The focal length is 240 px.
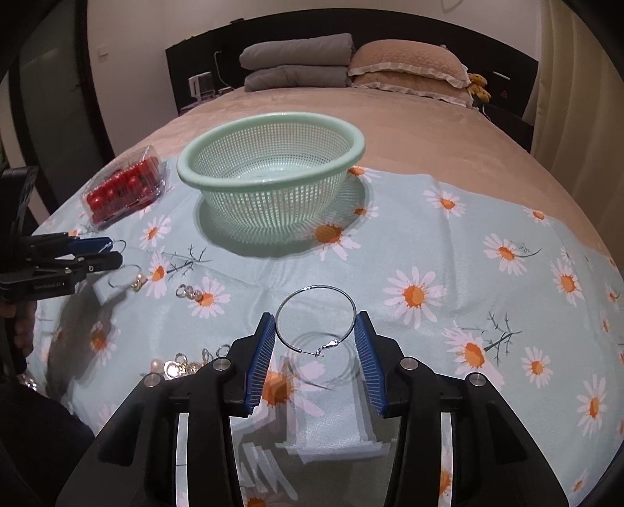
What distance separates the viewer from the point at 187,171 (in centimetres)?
19.6

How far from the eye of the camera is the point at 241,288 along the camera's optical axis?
0.200m

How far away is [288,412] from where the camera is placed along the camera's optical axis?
0.427ft

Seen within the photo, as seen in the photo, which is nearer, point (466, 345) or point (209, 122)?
point (466, 345)

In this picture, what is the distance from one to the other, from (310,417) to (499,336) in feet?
0.535

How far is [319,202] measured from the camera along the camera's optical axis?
9.13 inches

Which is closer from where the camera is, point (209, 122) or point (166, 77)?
point (209, 122)

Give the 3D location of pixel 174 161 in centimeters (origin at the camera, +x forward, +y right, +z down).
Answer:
(40.1, -27.9, -19.6)

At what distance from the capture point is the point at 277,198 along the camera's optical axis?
19.7 centimetres

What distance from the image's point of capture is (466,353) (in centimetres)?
14.4

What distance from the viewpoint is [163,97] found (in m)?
1.511

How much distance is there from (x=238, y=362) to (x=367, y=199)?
0.792ft

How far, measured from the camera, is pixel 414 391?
0.059 m

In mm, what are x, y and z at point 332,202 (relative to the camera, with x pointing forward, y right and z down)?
(267, 22, -63)

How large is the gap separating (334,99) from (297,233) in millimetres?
741

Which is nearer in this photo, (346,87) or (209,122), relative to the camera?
(209,122)

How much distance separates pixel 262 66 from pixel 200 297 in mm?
1425
